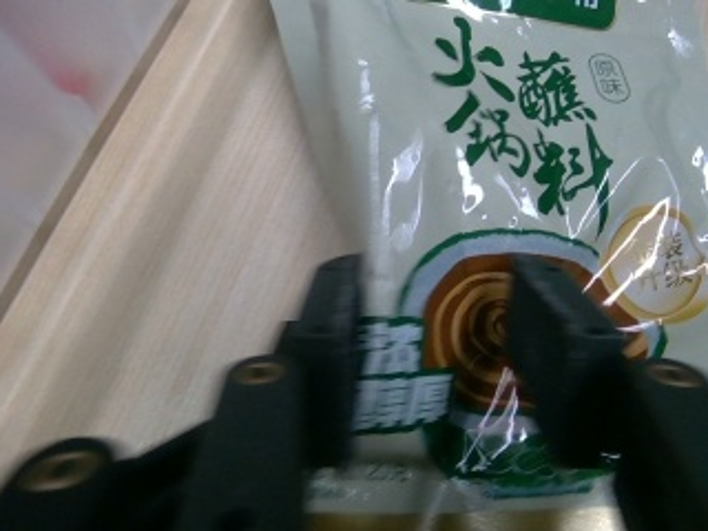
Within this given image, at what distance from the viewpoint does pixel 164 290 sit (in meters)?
0.117

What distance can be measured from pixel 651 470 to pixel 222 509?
49 millimetres

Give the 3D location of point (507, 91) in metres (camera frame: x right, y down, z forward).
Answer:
(0.041, -0.046, 0.123)

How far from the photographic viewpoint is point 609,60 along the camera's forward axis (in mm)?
131

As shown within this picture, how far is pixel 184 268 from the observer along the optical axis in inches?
4.68

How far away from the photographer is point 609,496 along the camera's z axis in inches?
3.15

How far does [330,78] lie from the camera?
0.109 metres

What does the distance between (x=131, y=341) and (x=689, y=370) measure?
0.109 metres

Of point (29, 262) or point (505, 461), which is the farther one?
point (29, 262)

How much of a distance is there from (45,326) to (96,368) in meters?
0.016

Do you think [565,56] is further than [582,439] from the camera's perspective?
Yes

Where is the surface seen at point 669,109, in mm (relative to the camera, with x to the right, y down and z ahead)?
(88, -44, 126)

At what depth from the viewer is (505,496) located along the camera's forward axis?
9.0 centimetres

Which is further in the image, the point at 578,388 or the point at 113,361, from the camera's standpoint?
the point at 113,361

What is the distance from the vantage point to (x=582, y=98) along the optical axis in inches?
4.87

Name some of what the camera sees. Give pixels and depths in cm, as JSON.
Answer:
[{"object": "wooden table", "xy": [180, 277], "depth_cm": 11.8}, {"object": "green pouch", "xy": [545, 189], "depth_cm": 11.1}]

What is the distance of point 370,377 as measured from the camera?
0.077 m

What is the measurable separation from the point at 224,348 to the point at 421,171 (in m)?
0.059
